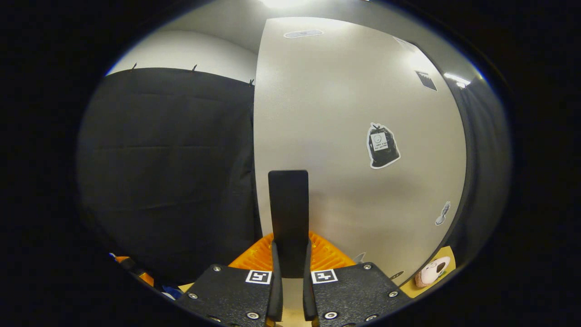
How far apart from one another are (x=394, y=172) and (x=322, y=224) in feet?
0.355

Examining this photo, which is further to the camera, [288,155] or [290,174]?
[288,155]

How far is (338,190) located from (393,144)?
0.289 ft

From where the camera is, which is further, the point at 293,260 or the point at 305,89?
the point at 305,89

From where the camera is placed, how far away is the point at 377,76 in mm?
130

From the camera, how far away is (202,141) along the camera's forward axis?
370mm

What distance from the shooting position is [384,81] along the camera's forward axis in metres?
0.129

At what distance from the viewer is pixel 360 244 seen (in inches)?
5.73

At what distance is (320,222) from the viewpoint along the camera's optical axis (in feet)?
0.513

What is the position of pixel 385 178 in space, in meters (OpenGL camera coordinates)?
(0.105, -0.014, -0.138)

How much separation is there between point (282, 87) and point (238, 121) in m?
0.277

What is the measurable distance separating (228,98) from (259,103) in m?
0.297

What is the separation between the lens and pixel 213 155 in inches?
15.03

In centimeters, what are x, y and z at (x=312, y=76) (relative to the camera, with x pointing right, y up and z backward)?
(2.7, 13.5, -15.4)

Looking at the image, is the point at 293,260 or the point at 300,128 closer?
the point at 293,260

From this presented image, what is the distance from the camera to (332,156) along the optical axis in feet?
0.495

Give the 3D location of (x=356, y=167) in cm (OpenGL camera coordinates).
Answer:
(7.0, 0.0, -14.5)

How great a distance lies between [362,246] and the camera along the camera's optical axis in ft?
0.476

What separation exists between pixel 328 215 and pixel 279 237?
0.065 metres

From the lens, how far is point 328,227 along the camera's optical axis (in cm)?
15.5

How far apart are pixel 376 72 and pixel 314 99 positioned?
0.345 ft
